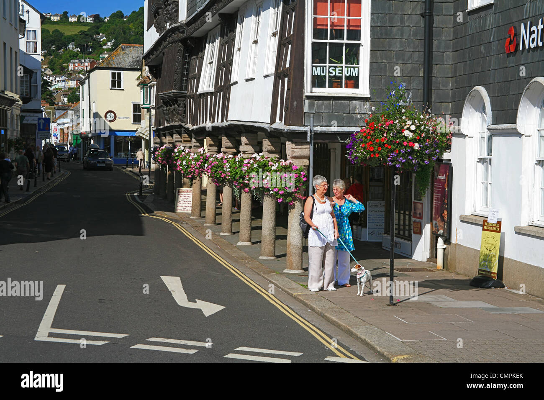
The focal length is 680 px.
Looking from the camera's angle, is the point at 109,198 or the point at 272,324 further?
the point at 109,198

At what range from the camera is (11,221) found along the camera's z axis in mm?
20891

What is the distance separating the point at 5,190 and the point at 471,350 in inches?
864

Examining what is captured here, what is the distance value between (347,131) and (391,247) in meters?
4.02

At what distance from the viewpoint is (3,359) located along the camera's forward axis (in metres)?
6.98

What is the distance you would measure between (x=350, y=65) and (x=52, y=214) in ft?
43.6

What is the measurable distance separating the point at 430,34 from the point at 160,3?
22.3 m

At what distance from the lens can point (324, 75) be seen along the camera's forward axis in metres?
13.8

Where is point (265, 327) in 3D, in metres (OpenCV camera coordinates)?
(-0.08, 1.68, 8.98)

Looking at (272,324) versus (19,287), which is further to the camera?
(19,287)

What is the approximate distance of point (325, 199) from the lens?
37.9 feet

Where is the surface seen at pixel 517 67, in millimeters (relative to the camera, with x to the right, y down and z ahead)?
(4250, -2290, 11789)

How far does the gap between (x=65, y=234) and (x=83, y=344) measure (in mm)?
10987

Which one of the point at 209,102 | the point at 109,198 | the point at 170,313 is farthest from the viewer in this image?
the point at 109,198

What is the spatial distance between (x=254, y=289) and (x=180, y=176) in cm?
1609

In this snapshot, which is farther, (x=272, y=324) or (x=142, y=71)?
(x=142, y=71)

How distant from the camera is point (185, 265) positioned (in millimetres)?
14133

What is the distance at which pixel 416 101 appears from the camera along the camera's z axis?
14.2 m

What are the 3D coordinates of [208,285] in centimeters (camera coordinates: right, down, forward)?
(-112, 152, 1200)

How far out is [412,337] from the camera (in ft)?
26.9

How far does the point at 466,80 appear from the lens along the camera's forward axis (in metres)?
13.6

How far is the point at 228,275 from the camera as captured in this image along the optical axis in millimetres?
13297

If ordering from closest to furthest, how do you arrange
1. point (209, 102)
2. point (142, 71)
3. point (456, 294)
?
point (456, 294)
point (209, 102)
point (142, 71)
